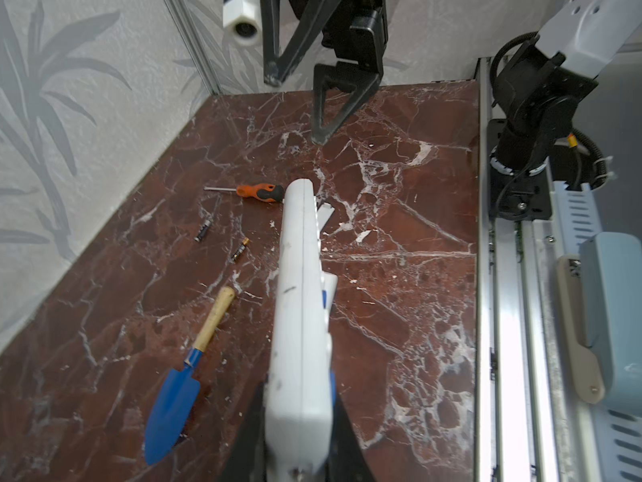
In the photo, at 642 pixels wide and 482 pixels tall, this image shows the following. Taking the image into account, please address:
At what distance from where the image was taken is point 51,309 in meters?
0.452

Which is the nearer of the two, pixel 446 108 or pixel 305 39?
pixel 305 39

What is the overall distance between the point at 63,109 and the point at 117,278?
344mm

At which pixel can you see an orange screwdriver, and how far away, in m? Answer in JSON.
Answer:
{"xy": [259, 193], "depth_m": 0.488}

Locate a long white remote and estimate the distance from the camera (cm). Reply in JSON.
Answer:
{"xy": [301, 292], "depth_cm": 9.2}

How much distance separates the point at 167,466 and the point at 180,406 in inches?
2.26

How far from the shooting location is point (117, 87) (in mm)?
585

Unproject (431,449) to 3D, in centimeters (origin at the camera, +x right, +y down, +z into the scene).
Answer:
(10.7, 19.2, 27.8)

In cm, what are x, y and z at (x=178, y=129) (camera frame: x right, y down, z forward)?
(-41.8, -30.4, 75.7)

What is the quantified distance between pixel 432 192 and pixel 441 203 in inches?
0.99

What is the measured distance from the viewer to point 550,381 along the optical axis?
29.2 centimetres

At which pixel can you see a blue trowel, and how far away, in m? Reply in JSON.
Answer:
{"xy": [180, 388], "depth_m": 0.333}

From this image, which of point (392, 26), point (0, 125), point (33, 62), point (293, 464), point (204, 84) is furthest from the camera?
point (204, 84)

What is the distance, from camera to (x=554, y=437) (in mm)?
270

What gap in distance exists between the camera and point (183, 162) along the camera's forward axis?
24.81 inches

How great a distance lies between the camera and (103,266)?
488mm

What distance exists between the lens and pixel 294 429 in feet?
0.205

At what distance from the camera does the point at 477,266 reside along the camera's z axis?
1.226 ft

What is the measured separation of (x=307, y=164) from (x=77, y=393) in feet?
1.676

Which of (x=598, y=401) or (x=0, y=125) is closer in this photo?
(x=598, y=401)
